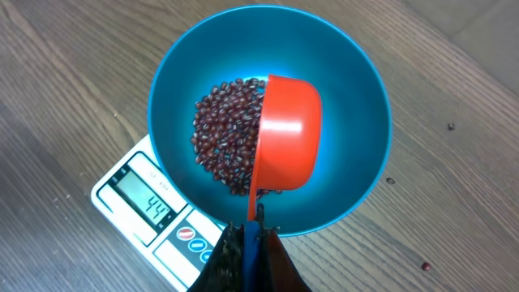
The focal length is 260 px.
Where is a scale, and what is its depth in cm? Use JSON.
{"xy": [172, 234], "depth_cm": 23.1}
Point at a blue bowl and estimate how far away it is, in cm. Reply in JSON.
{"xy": [255, 40], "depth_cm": 22.6}
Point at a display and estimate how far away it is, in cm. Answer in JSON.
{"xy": [152, 206], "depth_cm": 23.4}
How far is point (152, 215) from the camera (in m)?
0.233
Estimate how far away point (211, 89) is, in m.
0.238
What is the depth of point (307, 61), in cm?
23.3
